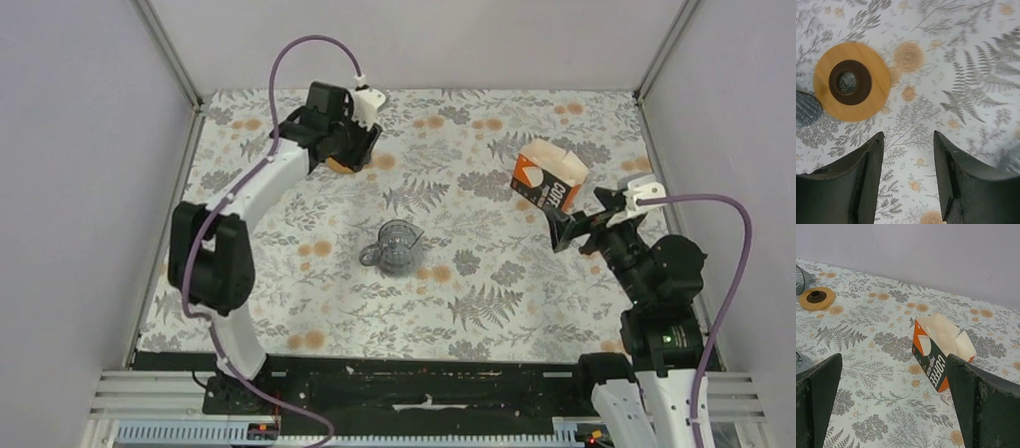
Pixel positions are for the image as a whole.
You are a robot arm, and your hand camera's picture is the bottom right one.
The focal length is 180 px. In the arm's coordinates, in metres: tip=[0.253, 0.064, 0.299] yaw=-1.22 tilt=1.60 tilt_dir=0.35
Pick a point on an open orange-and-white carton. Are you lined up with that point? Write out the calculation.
Open orange-and-white carton: pixel (931, 359)
Where the gripper would land if lowered vertically: (892, 439)
Gap right in the image ≈ 0.087 m
Gap up in the image ≈ 0.143 m
Image right, in the arm's axes = (cos(yaw), sin(yaw)) = (cos(-1.22), sin(-1.22)) = (0.344, -0.939)
Image up, in the arm's axes = (-sin(yaw), cos(yaw)) = (0.939, 0.344)
Move = gap right × image right + gap up × image up = 0.087 × (0.344, -0.939) + 0.143 × (0.939, 0.344) = (0.164, -0.033) m
Goal = tip + move = (0.253, 0.064) + (0.164, -0.033) = (0.417, 0.031) m
Length of the move = √(0.164² + (-0.033)²) = 0.167 m
Lined up (within 0.02 m)? 0.167 ≥ 0.02, so no
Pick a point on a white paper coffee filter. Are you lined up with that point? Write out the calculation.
White paper coffee filter: pixel (945, 331)
Where the gripper would land if lowered vertically: (892, 439)
Gap right in the image ≈ 0.124 m
Gap up in the image ≈ 0.202 m
Image right, in the arm's axes = (cos(yaw), sin(yaw)) = (cos(-1.22), sin(-1.22)) = (0.344, -0.939)
Image up, in the arm's axes = (-sin(yaw), cos(yaw)) = (0.939, 0.344)
Move = gap right × image right + gap up × image up = 0.124 × (0.344, -0.939) + 0.202 × (0.939, 0.344) = (0.232, -0.047) m
Goal = tip + move = (0.253, 0.064) + (0.232, -0.047) = (0.485, 0.017) m
Length of the move = √(0.232² + (-0.047)²) = 0.237 m
Lined up (within 0.02 m)? 0.237 ≥ 0.02, so no
